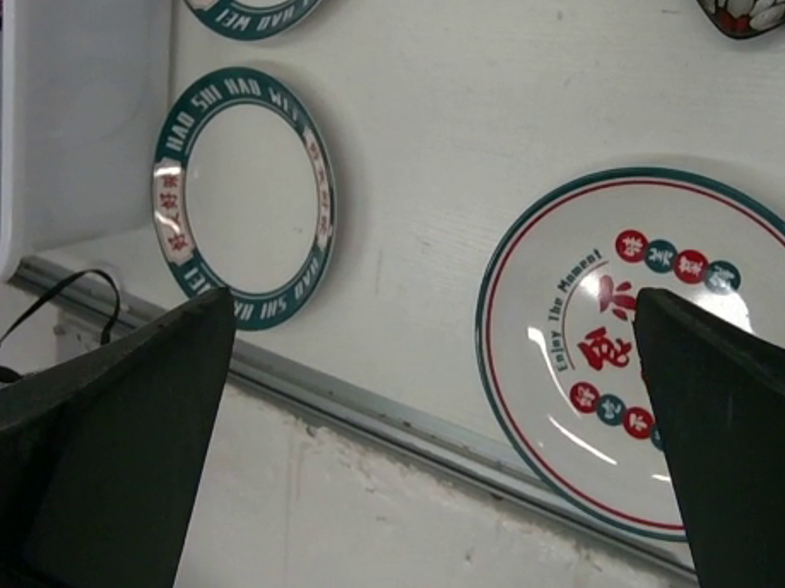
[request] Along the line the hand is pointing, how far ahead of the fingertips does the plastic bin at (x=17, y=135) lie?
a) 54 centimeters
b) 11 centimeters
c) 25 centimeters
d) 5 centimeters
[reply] c
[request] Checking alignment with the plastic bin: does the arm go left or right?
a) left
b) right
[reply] a
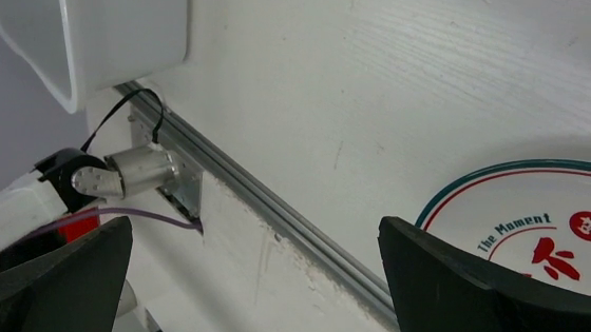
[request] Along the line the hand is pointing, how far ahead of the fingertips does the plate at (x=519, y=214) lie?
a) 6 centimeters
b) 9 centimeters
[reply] a
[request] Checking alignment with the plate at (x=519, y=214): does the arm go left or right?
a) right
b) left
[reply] a
